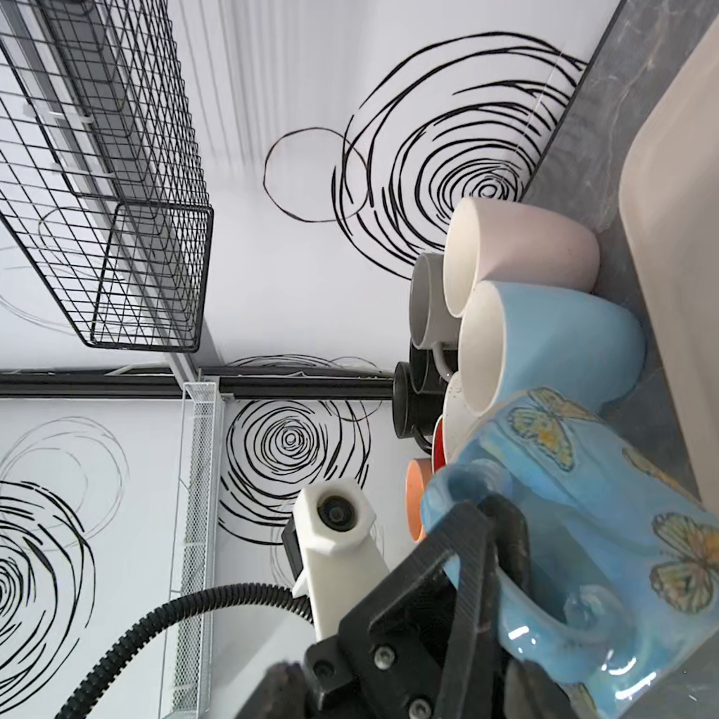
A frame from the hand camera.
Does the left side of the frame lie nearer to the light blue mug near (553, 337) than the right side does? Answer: no
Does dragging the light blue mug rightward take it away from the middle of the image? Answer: yes
